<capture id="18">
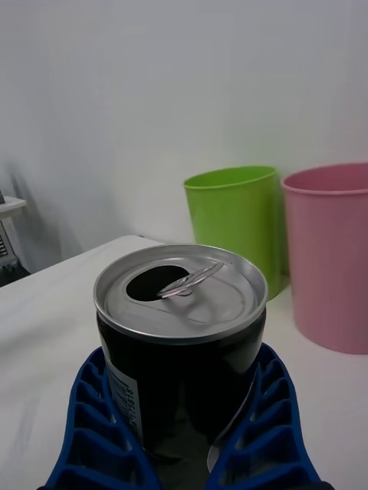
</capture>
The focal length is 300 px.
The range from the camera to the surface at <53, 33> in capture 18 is ninety-one centimetres.
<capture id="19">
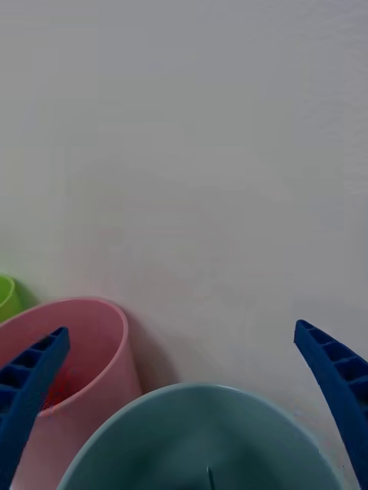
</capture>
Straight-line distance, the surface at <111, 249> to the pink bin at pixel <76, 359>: seventeen centimetres.
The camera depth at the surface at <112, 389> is twenty-seven centimetres.
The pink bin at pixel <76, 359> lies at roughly thirty-nine centimetres from the camera.
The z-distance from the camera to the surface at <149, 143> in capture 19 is twenty-four centimetres.
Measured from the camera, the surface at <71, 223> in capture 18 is one hundred forty-six centimetres away.
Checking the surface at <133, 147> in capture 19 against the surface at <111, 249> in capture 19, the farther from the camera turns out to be the surface at <111, 249> in capture 19.
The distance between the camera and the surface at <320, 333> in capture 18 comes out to forty-one centimetres.
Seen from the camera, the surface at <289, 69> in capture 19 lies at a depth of eighteen centimetres.
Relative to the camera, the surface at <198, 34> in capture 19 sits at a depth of nineteen centimetres.
